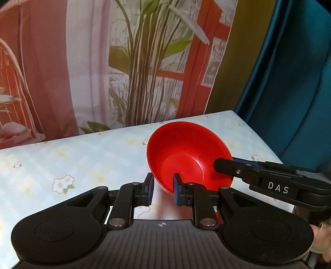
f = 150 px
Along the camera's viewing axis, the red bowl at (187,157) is 8in out.
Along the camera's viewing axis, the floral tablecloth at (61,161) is 10in out.
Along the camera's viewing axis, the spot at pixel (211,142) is 8in out.
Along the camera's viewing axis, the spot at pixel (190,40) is 12in out.
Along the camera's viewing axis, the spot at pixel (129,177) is 10in out.
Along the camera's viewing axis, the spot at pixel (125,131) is 14in out.
